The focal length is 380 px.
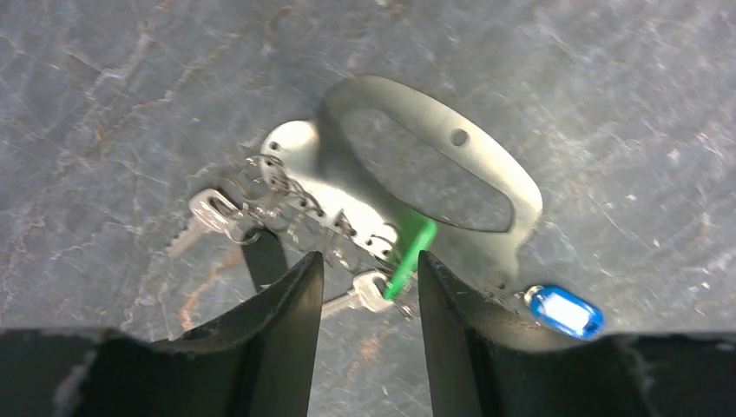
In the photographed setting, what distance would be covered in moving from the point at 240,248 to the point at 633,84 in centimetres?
20.8

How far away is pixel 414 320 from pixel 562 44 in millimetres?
161

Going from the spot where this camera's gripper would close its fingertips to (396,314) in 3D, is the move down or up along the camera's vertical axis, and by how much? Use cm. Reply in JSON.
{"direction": "down", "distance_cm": 4.4}

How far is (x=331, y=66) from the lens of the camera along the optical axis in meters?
0.167

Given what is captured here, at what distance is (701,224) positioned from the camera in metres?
0.192

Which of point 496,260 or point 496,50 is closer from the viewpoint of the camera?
point 496,50

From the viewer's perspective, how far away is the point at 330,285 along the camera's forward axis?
0.705ft

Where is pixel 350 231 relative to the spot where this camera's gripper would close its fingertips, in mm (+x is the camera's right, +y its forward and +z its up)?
(-11, 51, 7)

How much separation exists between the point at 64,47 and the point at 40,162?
63mm

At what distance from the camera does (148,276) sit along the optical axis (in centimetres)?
21.7

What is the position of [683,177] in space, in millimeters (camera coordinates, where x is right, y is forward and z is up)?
(151, 182, 16)

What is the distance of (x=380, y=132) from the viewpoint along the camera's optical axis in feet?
0.585

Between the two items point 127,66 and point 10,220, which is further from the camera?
point 10,220

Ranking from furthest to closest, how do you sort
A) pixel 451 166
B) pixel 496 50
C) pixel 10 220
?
1. pixel 10 220
2. pixel 451 166
3. pixel 496 50

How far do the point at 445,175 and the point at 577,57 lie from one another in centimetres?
7.6

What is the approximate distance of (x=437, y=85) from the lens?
169 mm

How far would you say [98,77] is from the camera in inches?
6.80

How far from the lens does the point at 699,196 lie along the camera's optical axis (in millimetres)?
185

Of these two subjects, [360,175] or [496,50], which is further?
[360,175]

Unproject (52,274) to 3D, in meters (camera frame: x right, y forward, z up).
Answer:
(-0.189, 0.219, -0.038)

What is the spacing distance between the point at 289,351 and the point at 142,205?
6.12 inches

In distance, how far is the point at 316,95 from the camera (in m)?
0.173

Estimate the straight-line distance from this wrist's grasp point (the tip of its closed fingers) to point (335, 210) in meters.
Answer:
0.053

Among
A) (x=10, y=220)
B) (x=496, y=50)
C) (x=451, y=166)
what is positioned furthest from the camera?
(x=10, y=220)

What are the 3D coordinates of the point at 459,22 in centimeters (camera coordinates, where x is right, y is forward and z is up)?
(3.6, 15.8, 7.9)

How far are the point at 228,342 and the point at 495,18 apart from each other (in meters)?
0.158

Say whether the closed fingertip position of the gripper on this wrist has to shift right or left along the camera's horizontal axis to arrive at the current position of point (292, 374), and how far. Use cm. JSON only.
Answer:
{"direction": "left", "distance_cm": 1.8}
